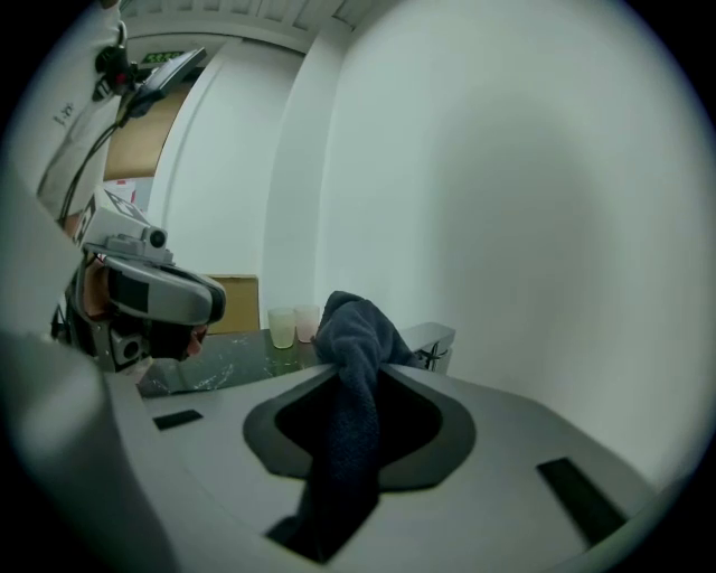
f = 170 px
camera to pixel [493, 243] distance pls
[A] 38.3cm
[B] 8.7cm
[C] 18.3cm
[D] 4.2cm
C
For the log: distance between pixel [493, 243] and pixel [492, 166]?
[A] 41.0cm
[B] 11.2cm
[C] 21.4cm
B
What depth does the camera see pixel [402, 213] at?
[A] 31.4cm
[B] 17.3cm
A
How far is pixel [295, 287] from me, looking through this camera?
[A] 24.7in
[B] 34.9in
A
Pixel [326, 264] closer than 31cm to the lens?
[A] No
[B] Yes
A
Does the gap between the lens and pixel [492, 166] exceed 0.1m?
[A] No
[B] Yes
B
